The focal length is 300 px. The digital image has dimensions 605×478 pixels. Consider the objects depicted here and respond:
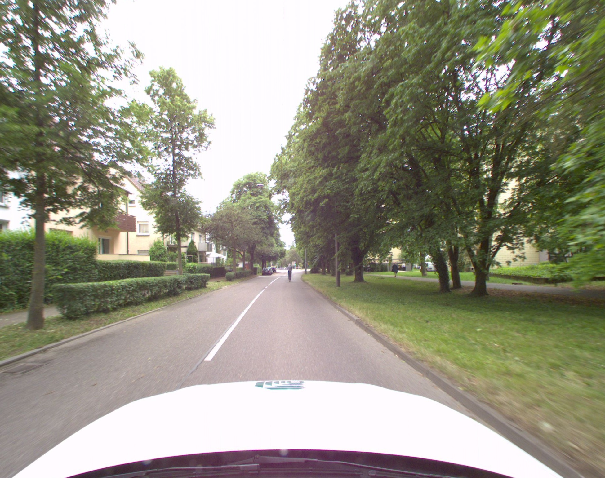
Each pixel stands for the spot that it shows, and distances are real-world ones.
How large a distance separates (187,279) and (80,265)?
5076 millimetres

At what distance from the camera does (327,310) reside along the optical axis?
33.9 ft

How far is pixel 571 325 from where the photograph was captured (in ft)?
23.6

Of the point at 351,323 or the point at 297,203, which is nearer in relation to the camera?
the point at 351,323

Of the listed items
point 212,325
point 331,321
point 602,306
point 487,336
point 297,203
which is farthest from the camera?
point 297,203

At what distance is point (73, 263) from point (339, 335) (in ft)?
37.3

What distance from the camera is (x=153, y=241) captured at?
28.8 meters

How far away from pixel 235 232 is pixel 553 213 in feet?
88.4

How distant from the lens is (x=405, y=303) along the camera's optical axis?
11.2 meters

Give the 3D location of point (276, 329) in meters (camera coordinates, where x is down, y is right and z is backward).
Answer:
(2.18, -0.66, -7.14)

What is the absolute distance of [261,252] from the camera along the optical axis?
237ft

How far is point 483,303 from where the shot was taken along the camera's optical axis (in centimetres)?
1146

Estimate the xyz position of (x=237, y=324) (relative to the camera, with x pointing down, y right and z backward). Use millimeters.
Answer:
(2257, -1768, -7795)

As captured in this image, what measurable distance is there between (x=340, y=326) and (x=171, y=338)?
4.06m

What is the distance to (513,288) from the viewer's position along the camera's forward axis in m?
16.4

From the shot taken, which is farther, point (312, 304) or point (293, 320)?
point (312, 304)

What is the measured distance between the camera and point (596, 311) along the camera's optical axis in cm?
942

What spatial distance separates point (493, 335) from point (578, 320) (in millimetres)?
3376

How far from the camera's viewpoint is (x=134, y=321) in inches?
319

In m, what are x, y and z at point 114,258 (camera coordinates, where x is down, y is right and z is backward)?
(1.14, -11.18, -16.79)

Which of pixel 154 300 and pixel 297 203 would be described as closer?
pixel 154 300

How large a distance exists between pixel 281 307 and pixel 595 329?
8172 mm

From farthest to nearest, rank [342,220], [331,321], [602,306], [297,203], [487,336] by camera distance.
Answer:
1. [342,220]
2. [297,203]
3. [602,306]
4. [331,321]
5. [487,336]
